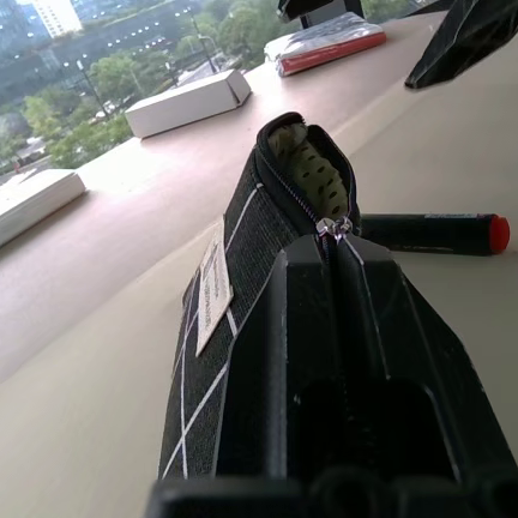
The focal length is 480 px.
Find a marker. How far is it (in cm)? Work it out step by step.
Pixel: (477, 235)
Endpoints: (435, 215), (435, 251)
Size in the image = 251 − 215 = 36 px
Actual size ≈ 1.7 cm
Depth = focal length × actual size ÷ size in the image = 480 × 1.7 ÷ 36 = 22.7 cm
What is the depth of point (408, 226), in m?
0.231
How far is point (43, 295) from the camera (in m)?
0.360
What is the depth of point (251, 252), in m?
0.138
